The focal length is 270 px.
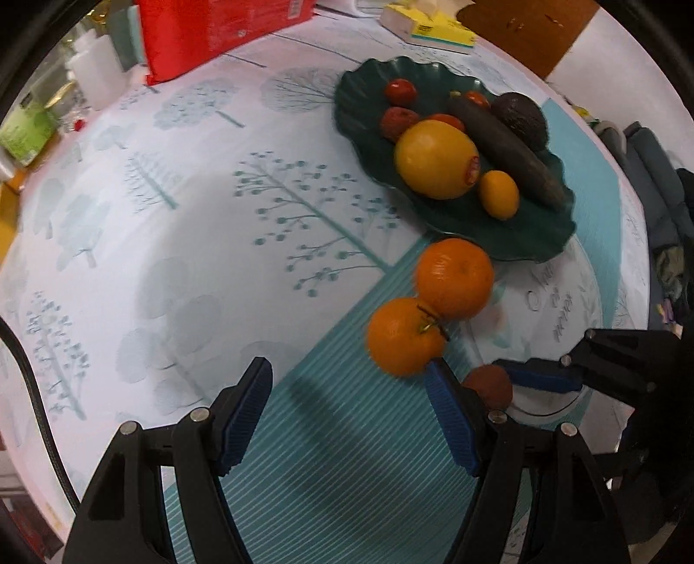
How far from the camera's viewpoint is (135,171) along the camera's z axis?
0.497ft

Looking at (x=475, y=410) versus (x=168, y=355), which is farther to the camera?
(x=168, y=355)

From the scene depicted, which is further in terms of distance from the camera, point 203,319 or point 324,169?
point 324,169

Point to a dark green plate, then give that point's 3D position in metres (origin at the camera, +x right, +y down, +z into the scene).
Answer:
[541, 242], at (0.151, -0.039, 0.162)

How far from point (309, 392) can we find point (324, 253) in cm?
7.9

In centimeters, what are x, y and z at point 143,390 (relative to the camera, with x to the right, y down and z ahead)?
(-12.1, 5.8, 11.9)

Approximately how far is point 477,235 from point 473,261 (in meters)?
0.040

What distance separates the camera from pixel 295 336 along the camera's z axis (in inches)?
5.57

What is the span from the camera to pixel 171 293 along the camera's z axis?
0.136 meters

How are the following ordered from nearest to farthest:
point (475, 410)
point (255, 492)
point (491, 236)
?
point (475, 410), point (255, 492), point (491, 236)

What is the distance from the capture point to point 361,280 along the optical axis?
0.508 feet

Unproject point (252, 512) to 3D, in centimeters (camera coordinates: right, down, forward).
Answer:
(-5.5, 12.9, 11.1)

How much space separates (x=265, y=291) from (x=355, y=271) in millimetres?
53

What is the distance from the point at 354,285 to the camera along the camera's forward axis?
15.3cm

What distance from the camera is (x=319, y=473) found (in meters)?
0.124

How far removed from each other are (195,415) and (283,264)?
0.322ft

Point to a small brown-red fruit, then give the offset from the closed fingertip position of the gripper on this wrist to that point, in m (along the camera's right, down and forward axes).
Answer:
[487, 385], offset (0.077, 0.015, -0.007)

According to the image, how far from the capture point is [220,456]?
0.061 metres

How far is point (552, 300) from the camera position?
175 millimetres
